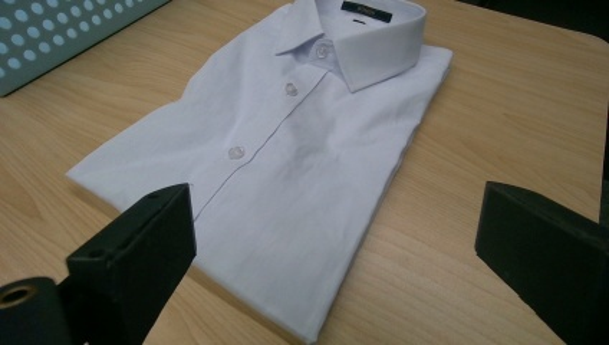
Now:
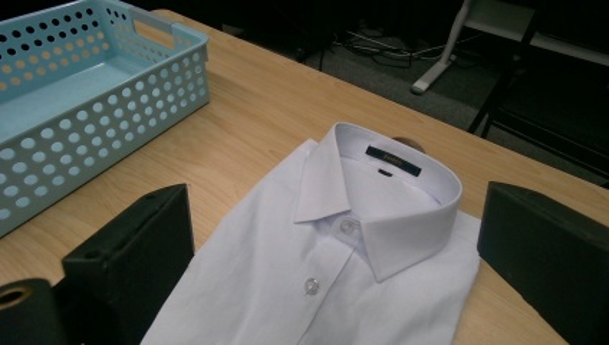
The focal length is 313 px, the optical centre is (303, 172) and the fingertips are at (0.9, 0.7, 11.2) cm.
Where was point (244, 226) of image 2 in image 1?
[231, 60]
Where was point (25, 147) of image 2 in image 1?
out of view
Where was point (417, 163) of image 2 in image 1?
[388, 9]
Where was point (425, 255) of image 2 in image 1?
[394, 72]
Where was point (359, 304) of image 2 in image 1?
[335, 107]
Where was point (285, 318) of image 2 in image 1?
[270, 110]
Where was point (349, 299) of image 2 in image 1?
[326, 104]
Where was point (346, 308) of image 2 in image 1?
[324, 110]
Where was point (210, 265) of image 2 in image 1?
[202, 83]
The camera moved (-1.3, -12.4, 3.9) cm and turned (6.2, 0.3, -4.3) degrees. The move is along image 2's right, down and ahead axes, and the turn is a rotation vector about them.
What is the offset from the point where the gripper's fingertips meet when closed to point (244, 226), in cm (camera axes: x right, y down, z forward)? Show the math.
Match in image 1: (231, 60)
Lens distortion: small
Corrected for the turn = (231, 60) rotated by (-6.2, -0.3, 4.3) degrees = (239, 92)
Disparity in y = 92 - 226 = -134 px
Pixels from centre = 92 - 172 = -80 px
Depth = (focal length · move down - pixels from centre · move ahead) / disparity = (313 · (-12.4) - (-80) · 3.9) / (-134) = (-3881.2 - (-312)) / (-134) = -3569.2 / (-134) = 26.6 cm
Right of the camera = (x - centre x) · depth / focal length = (244 - 303) · 26.6 / 313 = -5.0 cm
Down from the camera = (y - centre y) · depth / focal length = (226 - 172) · 26.6 / 313 = 4.6 cm
From the fingertips = (right, down, depth) - fingertips = (-5.0, 4.6, 26.6) - (0.9, 0.7, 11.2) = (-5.9, 3.9, 15.4) cm
Is that point where the fingertips would close? no
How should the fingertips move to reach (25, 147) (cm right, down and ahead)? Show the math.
Match in image 1: out of view, so can't triangulate
Depth ≈ 24.5 cm
Right of the camera ≈ -22.0 cm
Down from the camera ≈ -2.0 cm
From the fingertips = (right, down, depth) - fingertips = (-22.0, -2.0, 24.5) - (0.9, 0.7, 11.2) = (-22.9, -2.7, 13.3) cm
Is that point where the fingertips would close? no
